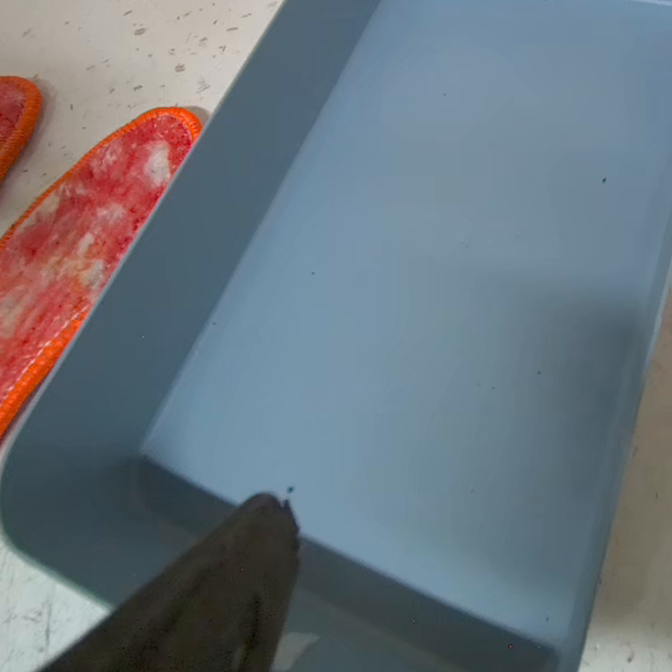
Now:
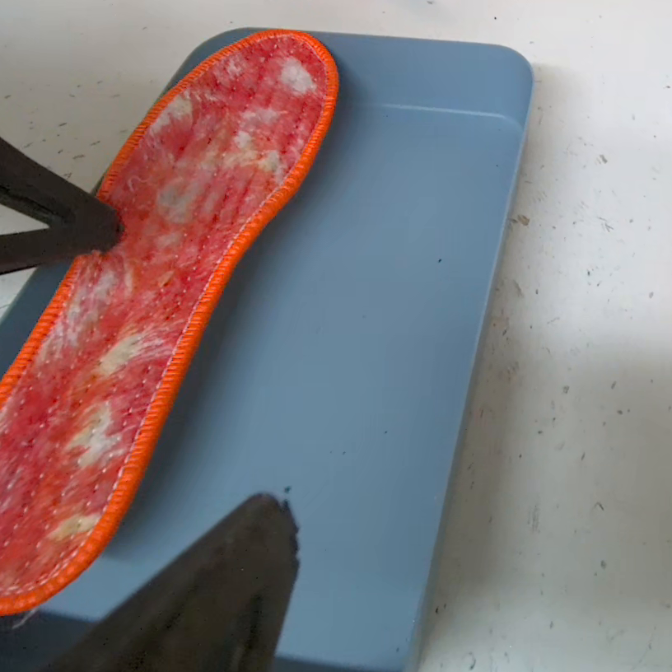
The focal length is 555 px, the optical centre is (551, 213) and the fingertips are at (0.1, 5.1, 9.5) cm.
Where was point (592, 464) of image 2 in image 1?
out of view
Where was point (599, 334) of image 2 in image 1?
out of view
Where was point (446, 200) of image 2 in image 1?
[612, 107]
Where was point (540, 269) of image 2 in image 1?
out of view
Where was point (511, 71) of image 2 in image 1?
out of view
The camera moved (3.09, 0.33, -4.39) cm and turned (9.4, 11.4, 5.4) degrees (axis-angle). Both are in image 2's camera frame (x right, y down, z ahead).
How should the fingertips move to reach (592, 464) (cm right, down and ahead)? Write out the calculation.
Match in image 1: out of view, so can't triangulate
Depth ≈ 21.7 cm
Right of the camera ≈ 1.6 cm
Down from the camera ≈ 9.2 cm
From the fingertips = (right, down, depth) − fingertips = (1.6, 9.2, 21.7) − (0.1, 5.1, 9.5) = (1.5, 4.1, 12.2) cm
Between the fingers? no
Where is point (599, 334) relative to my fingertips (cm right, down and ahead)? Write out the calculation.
Match in image 1: out of view, so can't triangulate
Depth ≈ 24.7 cm
Right of the camera ≈ 2.1 cm
Down from the camera ≈ 5.1 cm
From the fingertips = (right, down, depth) − fingertips = (2.1, 5.1, 24.7) − (0.1, 5.1, 9.5) = (2.0, 0.0, 15.2) cm
Between the fingers? no
